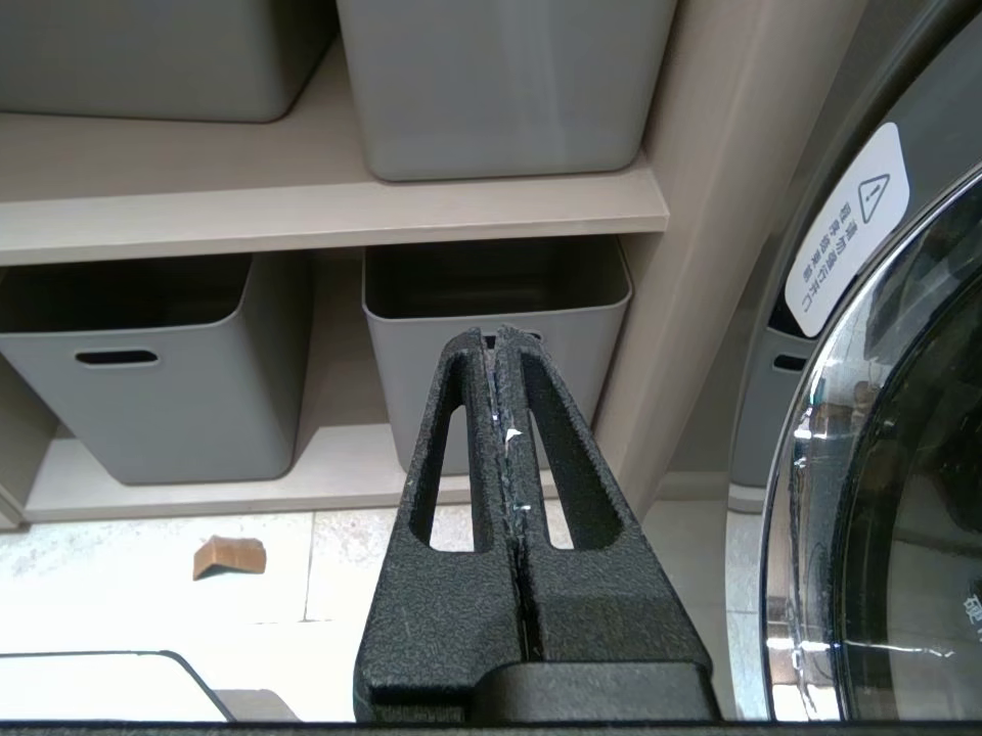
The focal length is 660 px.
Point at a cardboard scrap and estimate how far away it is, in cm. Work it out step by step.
Position in the image: (226, 555)
Endpoints: (193, 559), (265, 552)
Apparent size = sqrt((265 - 193)^2 + (559 - 552)^2) = 72 px
Real size: about 8.6 cm
Distance = focal length * real size / apparent size = 660 * 8.6 / 72 = 78.8 cm
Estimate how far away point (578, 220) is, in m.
0.520
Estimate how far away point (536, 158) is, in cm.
53.5
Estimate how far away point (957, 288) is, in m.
0.236
